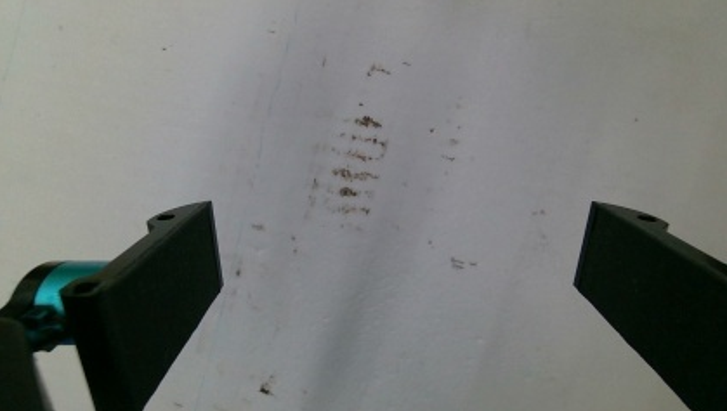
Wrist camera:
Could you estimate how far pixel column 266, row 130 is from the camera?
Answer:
23.9 centimeters
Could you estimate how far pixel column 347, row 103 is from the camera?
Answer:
23.6 centimeters
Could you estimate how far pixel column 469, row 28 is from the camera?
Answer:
23.4 centimeters
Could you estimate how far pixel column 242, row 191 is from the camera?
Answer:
23.9 centimeters
